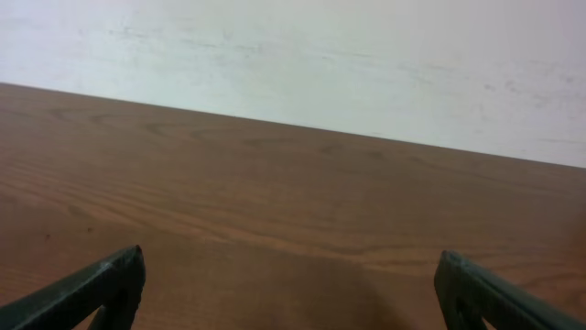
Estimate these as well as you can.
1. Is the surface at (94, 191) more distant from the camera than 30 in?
no
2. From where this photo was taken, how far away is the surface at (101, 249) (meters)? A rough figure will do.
0.30 m
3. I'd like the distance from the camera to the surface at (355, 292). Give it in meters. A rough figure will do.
0.28 m
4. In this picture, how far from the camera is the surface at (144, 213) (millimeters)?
351 mm
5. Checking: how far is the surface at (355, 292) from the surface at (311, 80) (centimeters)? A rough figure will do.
39 cm
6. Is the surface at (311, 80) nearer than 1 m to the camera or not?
yes
